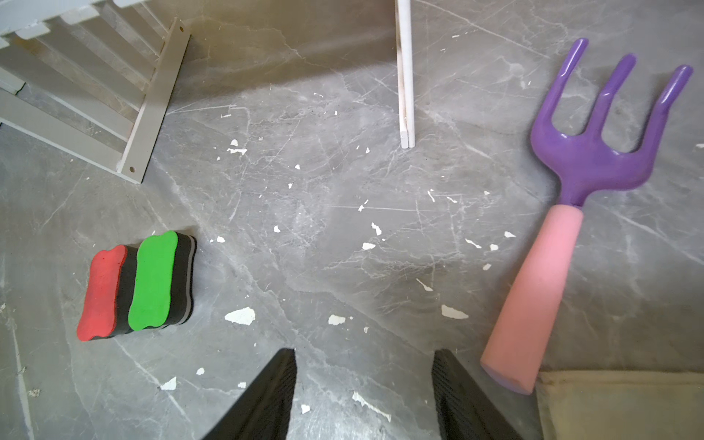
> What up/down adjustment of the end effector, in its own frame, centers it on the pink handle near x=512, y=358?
Down: 0.030 m
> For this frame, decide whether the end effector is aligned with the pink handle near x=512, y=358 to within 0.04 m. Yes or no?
No
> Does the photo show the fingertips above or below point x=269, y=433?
Above
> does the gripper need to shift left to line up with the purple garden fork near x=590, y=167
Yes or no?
No
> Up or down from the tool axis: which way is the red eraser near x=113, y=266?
Down
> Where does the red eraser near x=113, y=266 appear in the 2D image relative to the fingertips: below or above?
Above
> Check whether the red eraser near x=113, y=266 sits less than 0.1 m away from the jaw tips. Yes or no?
No
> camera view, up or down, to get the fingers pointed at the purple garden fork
up
